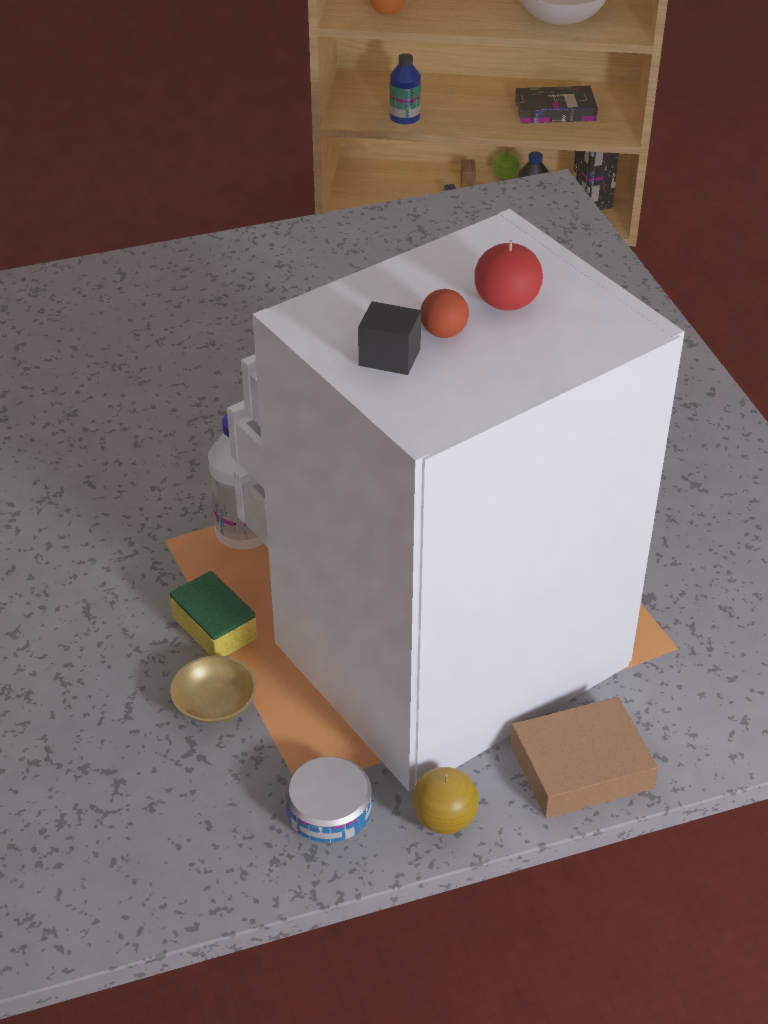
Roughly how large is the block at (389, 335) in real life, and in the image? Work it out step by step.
True span: about 5.7 cm
Endpoints: (383, 370), (395, 305)
Apparent span = sqrt((395 - 383)^2 + (370 - 305)^2) = 66 px
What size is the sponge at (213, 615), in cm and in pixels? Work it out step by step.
True span: about 9.5 cm
Endpoints: (183, 585), (243, 645)
Apparent span = sqrt((243 - 183)^2 + (645 - 585)^2) = 85 px
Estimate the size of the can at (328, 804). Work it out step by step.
True span: about 8.7 cm
Endpoints: (328, 756), (328, 842)
Apparent span = 842 - 756 = 86 px
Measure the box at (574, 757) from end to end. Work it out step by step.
True span: about 12.5 cm
Endpoints: (523, 772), (642, 739)
Apparent span = sqrt((642 - 523)^2 + (772 - 739)^2) = 123 px
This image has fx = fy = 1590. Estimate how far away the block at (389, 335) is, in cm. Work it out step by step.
Depth = focal length * true span / apparent span = 1590 * 5.7 / 66 = 137.3 cm
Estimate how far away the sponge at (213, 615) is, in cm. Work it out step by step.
Depth = focal length * true span / apparent span = 1590 * 9.5 / 85 = 177.7 cm
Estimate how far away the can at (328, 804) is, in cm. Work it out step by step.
Depth = focal length * true span / apparent span = 1590 * 8.7 / 86 = 160.8 cm
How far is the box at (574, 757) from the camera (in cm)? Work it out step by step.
Depth = focal length * true span / apparent span = 1590 * 12.5 / 123 = 161.6 cm
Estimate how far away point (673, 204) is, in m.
3.538
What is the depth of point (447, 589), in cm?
142.3
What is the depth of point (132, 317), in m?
2.182
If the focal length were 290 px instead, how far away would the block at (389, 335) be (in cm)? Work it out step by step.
Depth = focal length * true span / apparent span = 290 * 5.7 / 66 = 25.0 cm
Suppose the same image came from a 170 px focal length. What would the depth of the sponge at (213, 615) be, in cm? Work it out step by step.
Depth = focal length * true span / apparent span = 170 * 9.5 / 85 = 19.0 cm
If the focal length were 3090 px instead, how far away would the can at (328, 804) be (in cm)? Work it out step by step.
Depth = focal length * true span / apparent span = 3090 * 8.7 / 86 = 312.6 cm
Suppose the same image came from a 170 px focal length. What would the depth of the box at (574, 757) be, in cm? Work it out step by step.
Depth = focal length * true span / apparent span = 170 * 12.5 / 123 = 17.3 cm
